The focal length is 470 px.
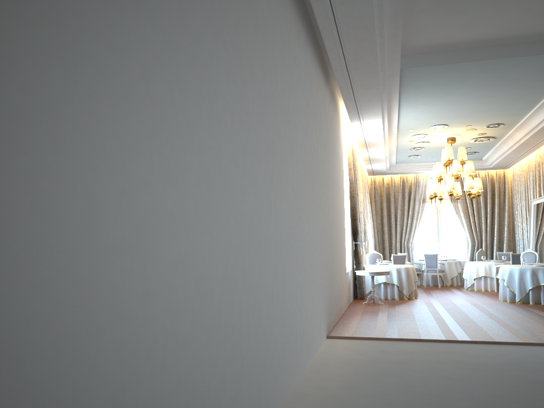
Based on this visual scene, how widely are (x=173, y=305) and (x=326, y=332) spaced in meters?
5.32

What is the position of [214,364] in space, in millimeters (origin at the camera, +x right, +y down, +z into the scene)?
(-327, 911, 2670)

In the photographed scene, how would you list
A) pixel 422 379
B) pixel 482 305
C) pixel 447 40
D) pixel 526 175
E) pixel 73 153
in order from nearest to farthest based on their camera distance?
pixel 73 153, pixel 422 379, pixel 447 40, pixel 482 305, pixel 526 175

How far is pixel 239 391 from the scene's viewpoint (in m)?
3.09

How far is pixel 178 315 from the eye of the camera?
7.37 feet

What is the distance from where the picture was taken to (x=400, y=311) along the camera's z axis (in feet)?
32.0

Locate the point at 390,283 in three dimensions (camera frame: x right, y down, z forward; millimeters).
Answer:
(2990, 2000, 11865)

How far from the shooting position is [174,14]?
232 cm

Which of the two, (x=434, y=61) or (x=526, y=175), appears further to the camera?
(x=526, y=175)

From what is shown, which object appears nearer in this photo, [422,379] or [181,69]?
[181,69]

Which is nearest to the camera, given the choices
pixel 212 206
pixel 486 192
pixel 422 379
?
pixel 212 206

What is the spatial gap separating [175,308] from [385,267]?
10306 millimetres

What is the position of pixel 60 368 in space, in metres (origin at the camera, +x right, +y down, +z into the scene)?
(-0.65, 0.50, 1.44)

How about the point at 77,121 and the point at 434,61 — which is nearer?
the point at 77,121

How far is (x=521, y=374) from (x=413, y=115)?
6.99m

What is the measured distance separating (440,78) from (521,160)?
845cm

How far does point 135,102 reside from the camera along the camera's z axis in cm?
193

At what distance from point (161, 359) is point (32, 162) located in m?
1.09

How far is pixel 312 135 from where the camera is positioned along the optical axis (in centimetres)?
641

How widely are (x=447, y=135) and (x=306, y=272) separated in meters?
8.79

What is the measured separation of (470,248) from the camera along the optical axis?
16.9 meters

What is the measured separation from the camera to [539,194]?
1380 centimetres

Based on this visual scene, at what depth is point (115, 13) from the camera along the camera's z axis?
1811 mm
